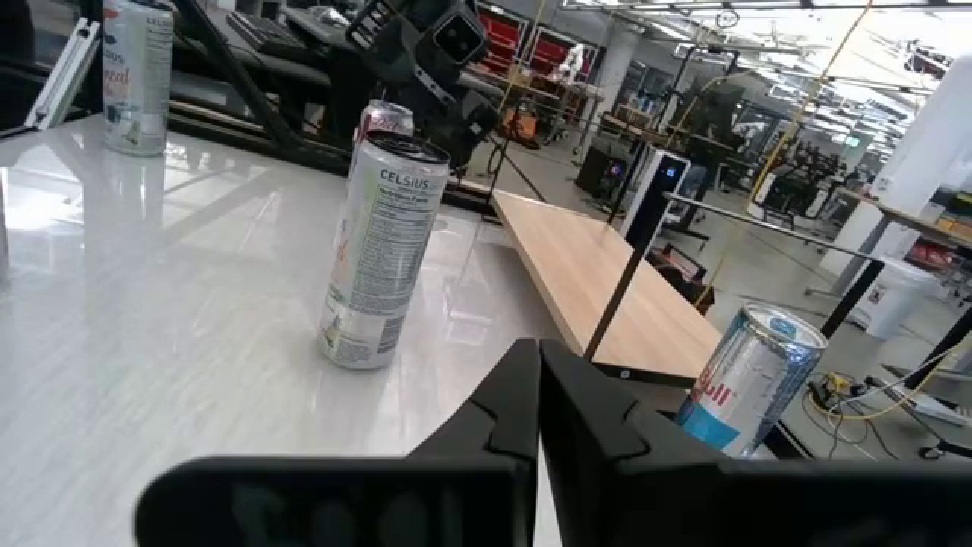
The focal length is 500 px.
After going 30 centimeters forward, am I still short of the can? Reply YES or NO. NO
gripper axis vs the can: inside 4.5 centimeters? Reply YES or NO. NO
